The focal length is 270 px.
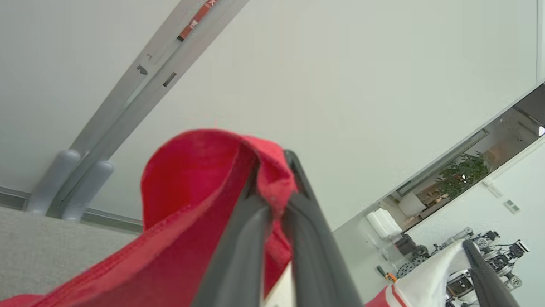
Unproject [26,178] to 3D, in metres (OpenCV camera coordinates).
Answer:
(-0.510, 0.053, 0.542)

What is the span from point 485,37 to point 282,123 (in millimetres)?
588

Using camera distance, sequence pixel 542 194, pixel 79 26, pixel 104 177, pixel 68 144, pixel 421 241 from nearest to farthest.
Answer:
pixel 79 26, pixel 68 144, pixel 104 177, pixel 542 194, pixel 421 241

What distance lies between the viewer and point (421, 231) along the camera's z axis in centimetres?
382.1

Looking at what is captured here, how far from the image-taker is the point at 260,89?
58.0 cm

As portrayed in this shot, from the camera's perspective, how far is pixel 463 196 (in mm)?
3594

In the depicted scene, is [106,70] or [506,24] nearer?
[106,70]

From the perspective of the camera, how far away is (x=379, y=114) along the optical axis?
0.77 m

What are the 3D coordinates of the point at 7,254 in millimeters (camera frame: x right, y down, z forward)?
(-259, 99, 253)

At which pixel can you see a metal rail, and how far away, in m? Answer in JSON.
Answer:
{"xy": [162, 63], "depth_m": 0.480}

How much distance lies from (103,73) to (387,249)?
3109 millimetres

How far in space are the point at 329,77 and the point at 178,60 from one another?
333 mm

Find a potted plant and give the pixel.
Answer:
[463,173]

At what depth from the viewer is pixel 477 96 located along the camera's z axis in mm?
866

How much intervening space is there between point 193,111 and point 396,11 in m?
0.48

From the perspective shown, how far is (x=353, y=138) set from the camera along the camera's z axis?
2.630 feet

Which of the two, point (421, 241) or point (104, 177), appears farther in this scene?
point (421, 241)

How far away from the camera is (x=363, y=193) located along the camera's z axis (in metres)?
1.05

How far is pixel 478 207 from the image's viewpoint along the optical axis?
11.399 ft
